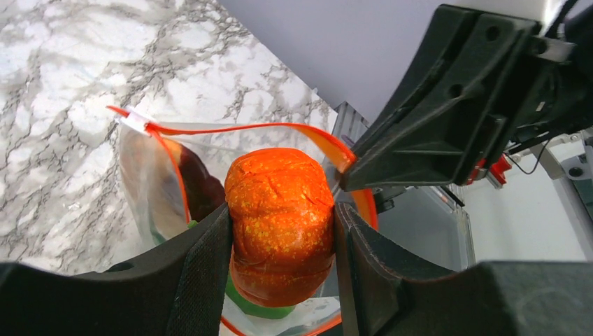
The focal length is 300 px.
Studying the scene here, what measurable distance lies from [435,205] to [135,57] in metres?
0.805

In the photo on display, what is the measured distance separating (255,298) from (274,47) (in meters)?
0.669

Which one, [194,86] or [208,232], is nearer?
[208,232]

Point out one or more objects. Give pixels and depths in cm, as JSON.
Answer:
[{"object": "orange toy fruit", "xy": [281, 220], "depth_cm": 12.5}]

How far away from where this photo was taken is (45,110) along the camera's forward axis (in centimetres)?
33.6

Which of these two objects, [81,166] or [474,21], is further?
[81,166]

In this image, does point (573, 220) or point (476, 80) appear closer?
point (476, 80)

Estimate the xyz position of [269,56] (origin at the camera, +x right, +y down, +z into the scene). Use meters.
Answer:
(-0.064, -0.251, 0.657)

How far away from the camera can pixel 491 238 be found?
90.67 inches

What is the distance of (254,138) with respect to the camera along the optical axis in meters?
0.524

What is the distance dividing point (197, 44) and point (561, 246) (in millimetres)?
2521

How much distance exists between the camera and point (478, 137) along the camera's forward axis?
18.5cm

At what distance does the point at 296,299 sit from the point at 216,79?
472mm

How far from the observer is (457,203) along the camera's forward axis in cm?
98.4

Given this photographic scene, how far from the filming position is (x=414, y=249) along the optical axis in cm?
69.5

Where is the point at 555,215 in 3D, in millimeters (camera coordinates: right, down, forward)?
(1842, 317, 2152)

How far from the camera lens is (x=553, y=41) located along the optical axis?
15.1cm

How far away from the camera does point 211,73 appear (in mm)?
524
